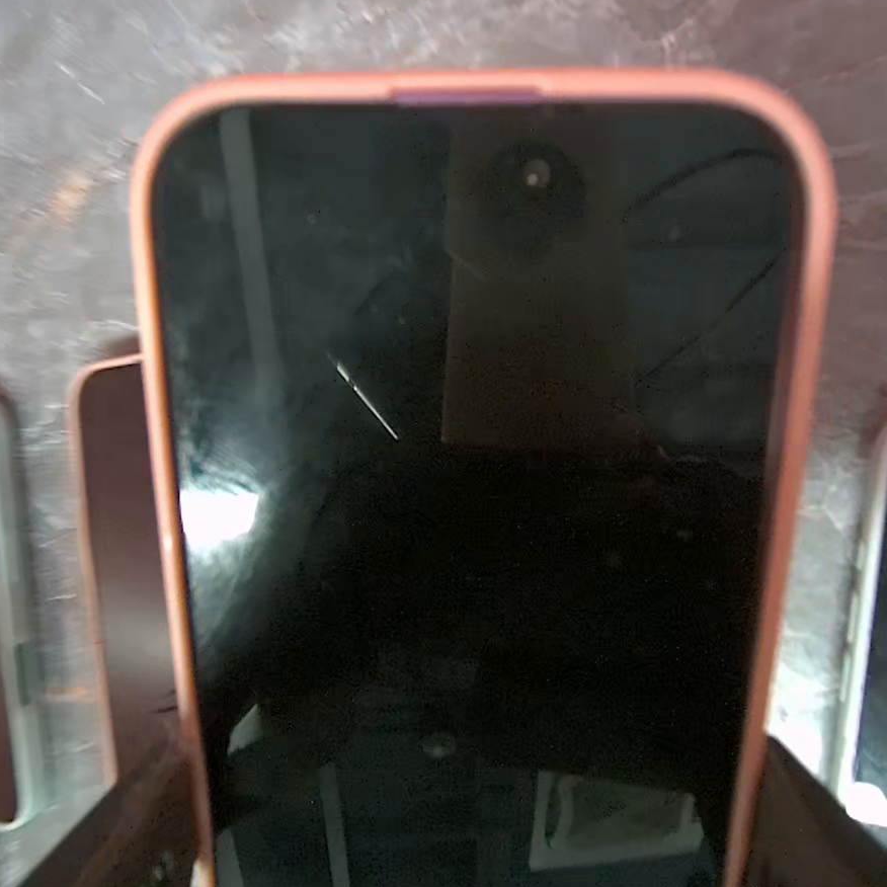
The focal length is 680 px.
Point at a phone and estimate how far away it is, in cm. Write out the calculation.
Location: (441, 414)
Opposite edges: (162, 545), (791, 536)
Span in pixels = sqrt((791 - 162)^2 + (545 - 536)^2) = 629 px
Actual span ≈ 7.9 cm
Distance = focal length * actual span / span in pixels = 680 * 7.9 / 629 = 8.5 cm
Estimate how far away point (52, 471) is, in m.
0.255
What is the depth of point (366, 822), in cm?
9.7
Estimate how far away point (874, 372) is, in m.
0.169
